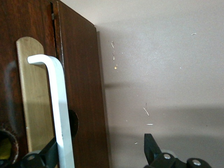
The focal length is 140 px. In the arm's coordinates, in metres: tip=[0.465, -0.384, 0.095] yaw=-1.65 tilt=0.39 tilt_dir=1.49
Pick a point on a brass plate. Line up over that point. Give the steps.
Brass plate: at (33, 98)
Spot straight below the gripper: (128, 113)
Offset right in the image ≈ -0.055 m
Offset up in the image ≈ 0.052 m
Image right, in the arm's axes = (cos(yaw), sin(yaw)) = (cos(-1.65), sin(-1.65)) = (-0.079, -0.997)
Image up, in the arm's axes = (-sin(yaw), cos(yaw)) = (0.997, -0.079)
Move = offset right × image right + offset up × image up = -0.055 × (-0.079, -0.997) + 0.052 × (0.997, -0.079) = (0.056, 0.051) m
Goal = tip + move = (0.465, -0.384) + (0.056, 0.051) = (0.521, -0.333) m
Length of the move = √(0.056² + 0.051²) = 0.076 m
Lined up already (within 0.02 m)? 0.076 ≥ 0.02, so no
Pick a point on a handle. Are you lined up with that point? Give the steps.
Handle: at (56, 101)
Spot straight below the gripper: (128, 113)
Offset right in the image ≈ -0.025 m
Offset up in the image ≈ 0.050 m
Image right, in the arm's axes = (cos(yaw), sin(yaw)) = (cos(-1.65), sin(-1.65)) = (-0.079, -0.997)
Image up, in the arm's axes = (-sin(yaw), cos(yaw)) = (0.997, -0.079)
Move = offset right × image right + offset up × image up = -0.025 × (-0.079, -0.997) + 0.050 × (0.997, -0.079) = (0.052, 0.021) m
Goal = tip + move = (0.465, -0.384) + (0.052, 0.021) = (0.517, -0.363) m
Length of the move = √(0.052² + 0.021²) = 0.056 m
Lined up (within 0.02 m)? 0.056 ≥ 0.02, so no
